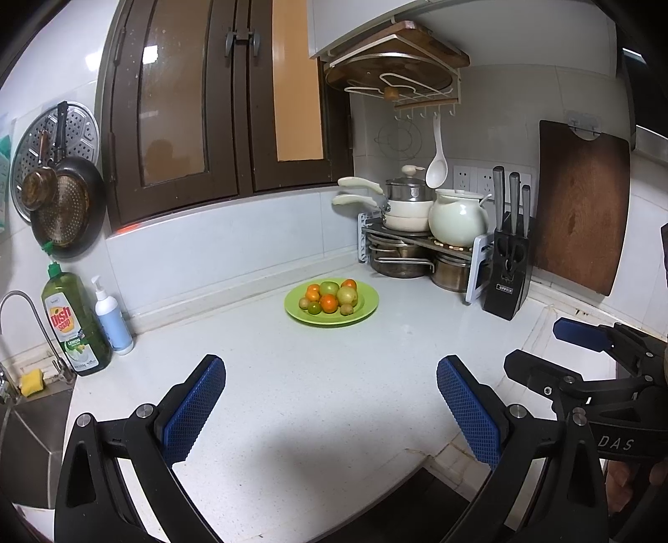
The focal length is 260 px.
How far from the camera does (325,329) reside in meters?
0.52

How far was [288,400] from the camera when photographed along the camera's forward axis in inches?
13.90

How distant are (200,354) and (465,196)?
0.66 meters

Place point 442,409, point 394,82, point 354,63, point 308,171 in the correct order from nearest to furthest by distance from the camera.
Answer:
1. point 442,409
2. point 354,63
3. point 394,82
4. point 308,171

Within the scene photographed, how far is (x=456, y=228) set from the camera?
533 mm

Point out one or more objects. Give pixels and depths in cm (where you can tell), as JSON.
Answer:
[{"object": "green dish soap bottle", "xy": [75, 326]}, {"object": "white pump bottle", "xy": [112, 317], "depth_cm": 39.5}, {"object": "black knife block", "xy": [507, 275], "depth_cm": 47.4}, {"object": "speckled white desk", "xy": [292, 389], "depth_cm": 37.6}]

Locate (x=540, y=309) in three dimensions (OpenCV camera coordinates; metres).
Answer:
(0.552, 0.069, 0.509)

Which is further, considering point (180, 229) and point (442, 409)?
point (180, 229)

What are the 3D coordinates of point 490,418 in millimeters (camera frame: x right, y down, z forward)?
(53, 45, 64)

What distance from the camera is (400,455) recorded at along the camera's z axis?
0.842 feet

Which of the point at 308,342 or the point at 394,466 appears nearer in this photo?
the point at 394,466

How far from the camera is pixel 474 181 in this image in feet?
2.06

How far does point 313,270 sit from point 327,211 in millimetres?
183

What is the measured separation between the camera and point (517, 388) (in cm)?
31.3

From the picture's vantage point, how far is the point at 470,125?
0.56 metres

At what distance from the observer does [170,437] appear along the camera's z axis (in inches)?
2.39

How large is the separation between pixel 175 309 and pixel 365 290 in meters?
0.49

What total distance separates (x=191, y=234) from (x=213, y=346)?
0.27 m
